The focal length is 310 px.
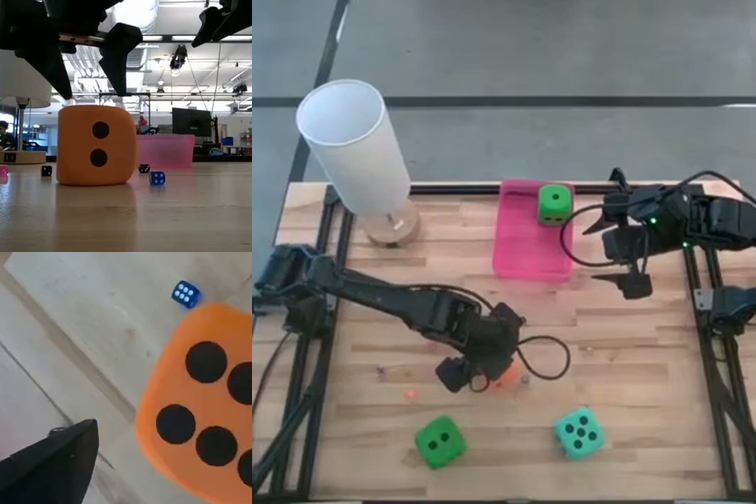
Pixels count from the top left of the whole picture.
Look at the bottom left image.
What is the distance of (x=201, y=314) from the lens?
124 millimetres

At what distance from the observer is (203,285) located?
0.644ft

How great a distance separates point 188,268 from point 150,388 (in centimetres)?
10.7

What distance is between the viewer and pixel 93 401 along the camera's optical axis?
0.759 feet

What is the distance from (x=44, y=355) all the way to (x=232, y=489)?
0.173 m

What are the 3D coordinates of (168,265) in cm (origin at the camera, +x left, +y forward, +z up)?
(-2.9, 20.4, 7.6)

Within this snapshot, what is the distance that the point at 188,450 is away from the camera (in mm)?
126

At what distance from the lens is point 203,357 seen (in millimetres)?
121

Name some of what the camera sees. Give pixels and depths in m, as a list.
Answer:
- orange die (243, 423): 0.116 m

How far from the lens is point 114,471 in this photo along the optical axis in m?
0.229

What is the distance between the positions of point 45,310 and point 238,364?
168 mm

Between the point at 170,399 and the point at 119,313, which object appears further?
the point at 119,313

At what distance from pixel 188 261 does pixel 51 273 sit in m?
0.102

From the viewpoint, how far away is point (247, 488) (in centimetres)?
11.8

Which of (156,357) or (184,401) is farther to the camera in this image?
(156,357)

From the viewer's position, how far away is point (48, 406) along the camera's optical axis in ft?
0.807

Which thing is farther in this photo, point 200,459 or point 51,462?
point 200,459

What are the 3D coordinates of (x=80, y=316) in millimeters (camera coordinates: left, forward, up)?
(32, 231, 45)
